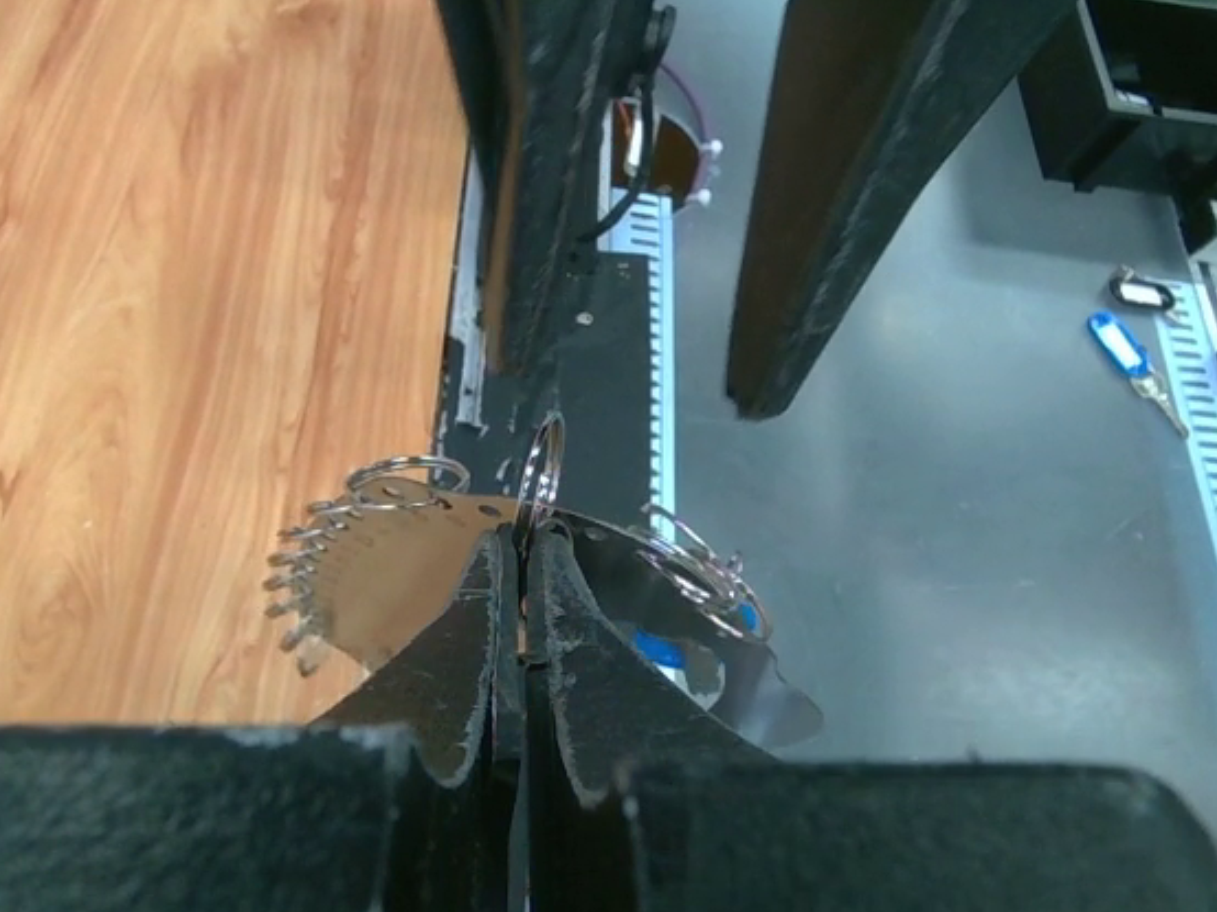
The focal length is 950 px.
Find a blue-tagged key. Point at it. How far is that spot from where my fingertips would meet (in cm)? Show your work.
Where the fingertips would meet: pixel (522, 551), depth ≈ 14.9 cm
Blue-tagged key: pixel (1112, 332), depth ≈ 61.1 cm
Forward = object depth - fingertip depth = 61.1 - 14.9 = 46.2 cm
Right of the fingertips ≈ 37.8 cm
Down from the fingertips ≈ -8.7 cm
Distance = sqrt(forward^2 + right^2 + down^2) = sqrt(46.2^2 + 37.8^2 + (-8.7)^2) = 60.3 cm
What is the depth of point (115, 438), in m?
0.48
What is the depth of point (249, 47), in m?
0.60
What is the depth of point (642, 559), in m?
0.15
